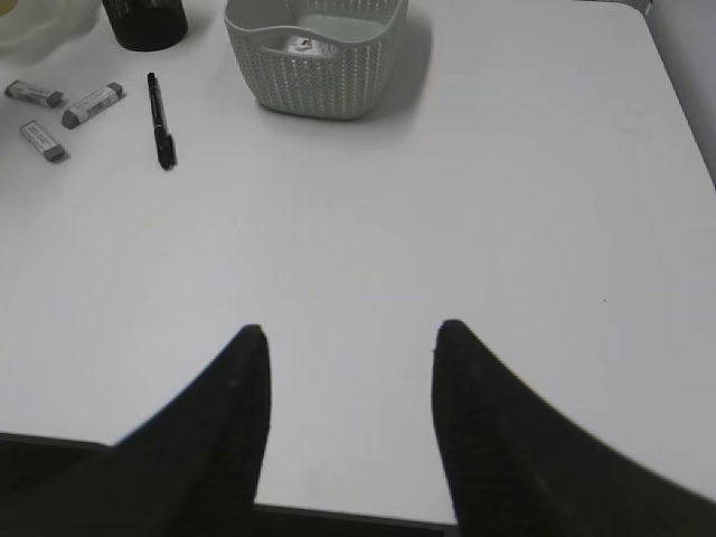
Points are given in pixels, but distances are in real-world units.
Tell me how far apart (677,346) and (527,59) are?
0.329 meters

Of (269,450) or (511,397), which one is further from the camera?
(269,450)

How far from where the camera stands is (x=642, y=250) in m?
0.419

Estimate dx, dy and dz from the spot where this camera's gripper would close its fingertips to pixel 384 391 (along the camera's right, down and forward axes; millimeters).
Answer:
(16, 66, 229)

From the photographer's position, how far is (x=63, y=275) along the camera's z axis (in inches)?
16.03

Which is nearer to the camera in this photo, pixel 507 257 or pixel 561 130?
pixel 507 257

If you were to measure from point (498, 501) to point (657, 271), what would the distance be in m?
0.385

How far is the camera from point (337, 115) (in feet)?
1.658

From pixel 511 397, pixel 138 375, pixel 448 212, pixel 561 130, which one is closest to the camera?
pixel 511 397

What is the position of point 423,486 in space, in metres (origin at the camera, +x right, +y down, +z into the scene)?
(0.036, 0.136, 0.316)

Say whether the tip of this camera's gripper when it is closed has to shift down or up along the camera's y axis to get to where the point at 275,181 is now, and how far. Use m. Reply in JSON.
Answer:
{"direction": "up", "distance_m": 0.082}

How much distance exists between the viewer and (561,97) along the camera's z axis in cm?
53.2

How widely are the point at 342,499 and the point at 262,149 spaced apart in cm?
30.2

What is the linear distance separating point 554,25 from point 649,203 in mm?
262

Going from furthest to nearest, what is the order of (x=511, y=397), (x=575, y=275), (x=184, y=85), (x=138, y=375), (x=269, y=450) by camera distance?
(x=184, y=85) → (x=575, y=275) → (x=138, y=375) → (x=269, y=450) → (x=511, y=397)

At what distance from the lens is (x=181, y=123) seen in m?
0.513

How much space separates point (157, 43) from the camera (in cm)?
58.2

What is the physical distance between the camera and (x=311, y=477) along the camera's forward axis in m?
0.319

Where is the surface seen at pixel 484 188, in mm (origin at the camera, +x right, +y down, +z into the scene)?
(104, -50, 459)

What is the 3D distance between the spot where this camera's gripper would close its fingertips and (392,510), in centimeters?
22.4

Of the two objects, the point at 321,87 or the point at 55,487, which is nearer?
the point at 55,487

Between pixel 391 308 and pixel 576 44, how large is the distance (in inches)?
15.14

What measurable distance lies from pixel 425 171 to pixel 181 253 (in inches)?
8.31

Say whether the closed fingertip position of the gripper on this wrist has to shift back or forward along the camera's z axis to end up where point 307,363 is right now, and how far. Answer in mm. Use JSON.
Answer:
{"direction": "forward", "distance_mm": 241}

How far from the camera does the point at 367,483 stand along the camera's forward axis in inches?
12.47

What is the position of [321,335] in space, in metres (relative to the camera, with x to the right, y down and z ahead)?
(-0.027, 0.060, 0.375)

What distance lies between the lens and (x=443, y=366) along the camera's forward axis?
109 mm
